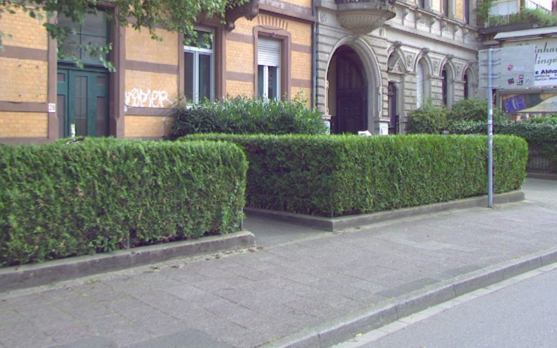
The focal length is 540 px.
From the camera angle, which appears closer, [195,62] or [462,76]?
[195,62]

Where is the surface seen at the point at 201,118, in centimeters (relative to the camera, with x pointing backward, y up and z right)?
(-1176, 117, -170)

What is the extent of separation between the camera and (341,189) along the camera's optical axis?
7848 millimetres

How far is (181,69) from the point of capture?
568 inches

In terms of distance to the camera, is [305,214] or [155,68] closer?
[305,214]

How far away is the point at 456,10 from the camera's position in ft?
76.4

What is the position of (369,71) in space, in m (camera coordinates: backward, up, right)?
(-18.73, 3.36, 3.05)

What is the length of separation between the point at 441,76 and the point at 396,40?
3.74 metres

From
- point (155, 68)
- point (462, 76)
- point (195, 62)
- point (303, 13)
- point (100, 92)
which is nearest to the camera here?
point (100, 92)

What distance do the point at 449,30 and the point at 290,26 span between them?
10.3 m

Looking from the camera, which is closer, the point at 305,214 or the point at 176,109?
the point at 305,214

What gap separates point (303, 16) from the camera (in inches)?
608

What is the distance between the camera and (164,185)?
5.67 meters

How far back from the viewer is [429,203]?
9567mm

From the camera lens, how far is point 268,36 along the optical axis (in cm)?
1475

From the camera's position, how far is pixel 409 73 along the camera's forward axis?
20391mm

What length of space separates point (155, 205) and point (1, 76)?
17.7ft

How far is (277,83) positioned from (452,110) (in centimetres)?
928

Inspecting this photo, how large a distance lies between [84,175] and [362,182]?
4.37 metres

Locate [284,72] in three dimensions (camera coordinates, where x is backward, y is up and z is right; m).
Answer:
(-15.17, 2.75, 0.15)

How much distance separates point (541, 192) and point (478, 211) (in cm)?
510

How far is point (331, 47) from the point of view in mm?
16401

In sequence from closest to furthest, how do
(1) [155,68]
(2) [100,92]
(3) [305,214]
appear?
1. (3) [305,214]
2. (2) [100,92]
3. (1) [155,68]
